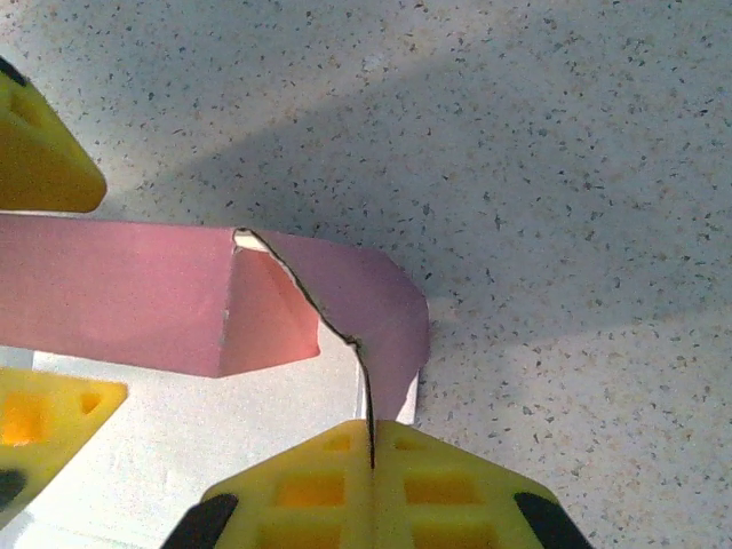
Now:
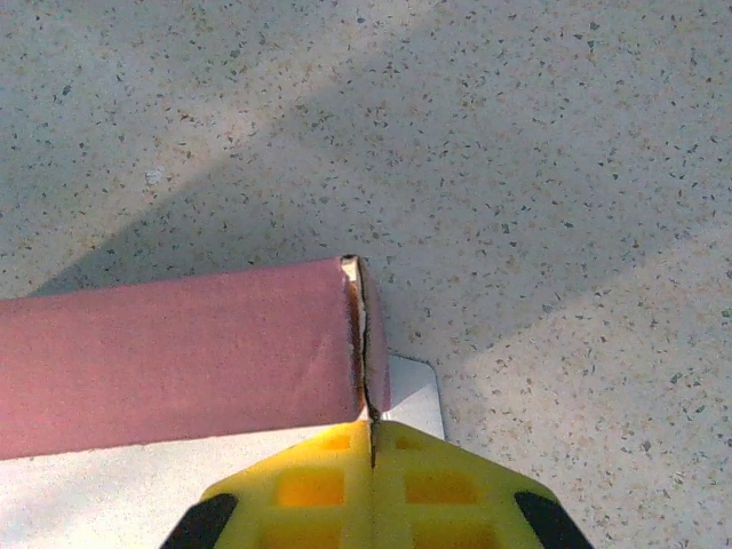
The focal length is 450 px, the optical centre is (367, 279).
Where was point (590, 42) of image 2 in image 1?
out of view
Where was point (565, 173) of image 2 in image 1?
out of view
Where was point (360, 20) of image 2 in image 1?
out of view
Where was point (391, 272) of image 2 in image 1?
[592, 230]
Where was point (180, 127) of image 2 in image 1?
[411, 16]
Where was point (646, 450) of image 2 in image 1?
out of view
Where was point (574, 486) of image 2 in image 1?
[718, 512]
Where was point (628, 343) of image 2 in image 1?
out of view
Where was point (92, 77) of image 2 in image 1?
out of view
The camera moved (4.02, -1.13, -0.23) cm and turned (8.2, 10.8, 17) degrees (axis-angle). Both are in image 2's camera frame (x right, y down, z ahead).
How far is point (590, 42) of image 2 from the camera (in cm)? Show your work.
In image 1: out of view, so can't triangulate
Depth ≈ 20.8 cm
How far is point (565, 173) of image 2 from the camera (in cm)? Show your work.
In image 1: out of view, so can't triangulate
Depth ≈ 20.3 cm
